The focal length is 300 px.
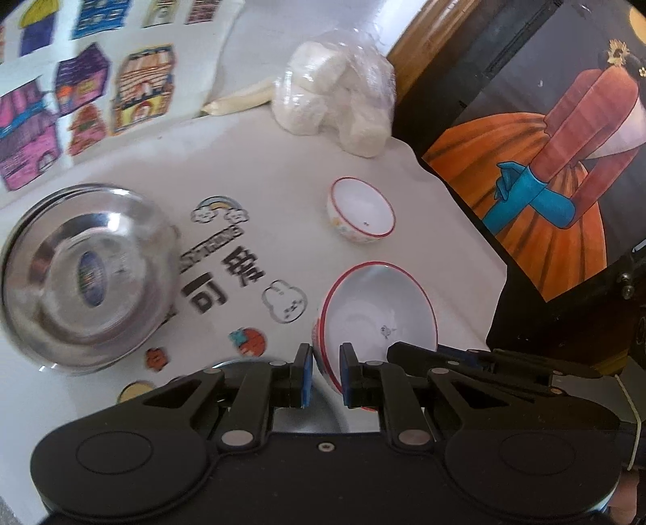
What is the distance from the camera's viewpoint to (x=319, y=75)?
1.087 ft

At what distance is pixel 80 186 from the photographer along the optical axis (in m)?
0.19

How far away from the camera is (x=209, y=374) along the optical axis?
0.293ft

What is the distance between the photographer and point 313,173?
1.262 feet

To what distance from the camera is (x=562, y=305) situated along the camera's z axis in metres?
0.73

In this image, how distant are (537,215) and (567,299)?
0.984 ft

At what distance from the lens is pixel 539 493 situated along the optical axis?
3.4cm

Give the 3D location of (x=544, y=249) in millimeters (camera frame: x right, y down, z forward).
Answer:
(623, -85, 691)

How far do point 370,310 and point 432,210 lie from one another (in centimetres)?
36.0

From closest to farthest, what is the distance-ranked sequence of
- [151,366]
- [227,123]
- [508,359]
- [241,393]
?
1. [241,393]
2. [508,359]
3. [151,366]
4. [227,123]

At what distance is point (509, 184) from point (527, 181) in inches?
2.11

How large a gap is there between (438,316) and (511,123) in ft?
1.90

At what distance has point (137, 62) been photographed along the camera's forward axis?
0.20 meters

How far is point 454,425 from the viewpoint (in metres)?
0.07

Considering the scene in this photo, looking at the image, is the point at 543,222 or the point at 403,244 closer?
the point at 403,244

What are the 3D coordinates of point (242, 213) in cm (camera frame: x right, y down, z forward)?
(-8.7, -6.9, 30.2)

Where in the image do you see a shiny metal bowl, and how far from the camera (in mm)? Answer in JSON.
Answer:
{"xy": [84, 279], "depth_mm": 185}

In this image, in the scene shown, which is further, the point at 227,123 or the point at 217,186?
the point at 227,123
